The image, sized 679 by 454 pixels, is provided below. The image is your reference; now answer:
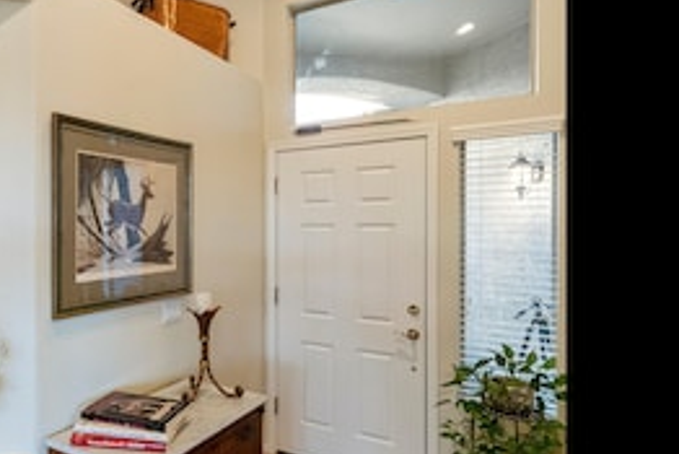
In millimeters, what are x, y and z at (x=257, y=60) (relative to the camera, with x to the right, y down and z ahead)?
(-461, -938, 3014)

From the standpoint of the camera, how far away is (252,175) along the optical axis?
2.91 metres

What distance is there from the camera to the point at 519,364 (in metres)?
2.56

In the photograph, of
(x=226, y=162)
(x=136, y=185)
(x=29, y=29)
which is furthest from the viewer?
(x=226, y=162)

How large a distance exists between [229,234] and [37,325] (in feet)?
4.08

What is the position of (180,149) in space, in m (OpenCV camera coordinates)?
(-0.68, -0.34, 2.24)

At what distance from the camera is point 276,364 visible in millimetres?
3039

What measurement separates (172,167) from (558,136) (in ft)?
5.37

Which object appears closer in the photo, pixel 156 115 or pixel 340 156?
pixel 156 115

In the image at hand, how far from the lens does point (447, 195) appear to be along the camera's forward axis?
275 cm

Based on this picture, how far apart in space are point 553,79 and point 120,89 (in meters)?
1.84

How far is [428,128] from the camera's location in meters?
2.74

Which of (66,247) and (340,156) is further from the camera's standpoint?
(340,156)

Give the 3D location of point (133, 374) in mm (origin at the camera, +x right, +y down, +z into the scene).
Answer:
(-799, 585, 1980)

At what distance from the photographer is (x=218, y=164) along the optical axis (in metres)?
2.56

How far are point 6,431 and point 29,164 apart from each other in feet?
2.85

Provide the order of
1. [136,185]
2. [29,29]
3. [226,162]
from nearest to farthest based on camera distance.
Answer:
[29,29] < [136,185] < [226,162]

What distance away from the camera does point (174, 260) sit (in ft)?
7.23

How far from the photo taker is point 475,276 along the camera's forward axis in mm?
2718

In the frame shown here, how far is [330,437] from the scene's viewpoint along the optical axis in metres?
2.93

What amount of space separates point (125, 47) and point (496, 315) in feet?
6.54

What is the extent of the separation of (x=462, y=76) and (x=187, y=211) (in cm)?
147

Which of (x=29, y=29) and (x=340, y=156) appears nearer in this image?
(x=29, y=29)
